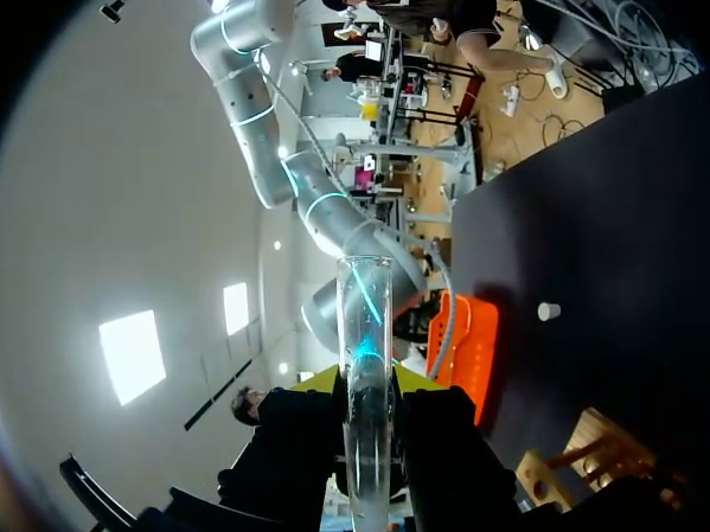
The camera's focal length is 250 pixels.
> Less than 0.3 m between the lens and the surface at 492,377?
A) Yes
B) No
B)
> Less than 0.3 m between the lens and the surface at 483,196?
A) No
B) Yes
A)
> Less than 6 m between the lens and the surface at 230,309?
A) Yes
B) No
A)
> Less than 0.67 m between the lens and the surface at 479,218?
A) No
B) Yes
B)
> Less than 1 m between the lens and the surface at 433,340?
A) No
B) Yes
B)
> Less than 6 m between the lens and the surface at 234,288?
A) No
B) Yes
B)
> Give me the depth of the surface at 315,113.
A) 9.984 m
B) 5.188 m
B)
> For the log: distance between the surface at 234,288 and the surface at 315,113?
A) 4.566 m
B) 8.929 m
A)
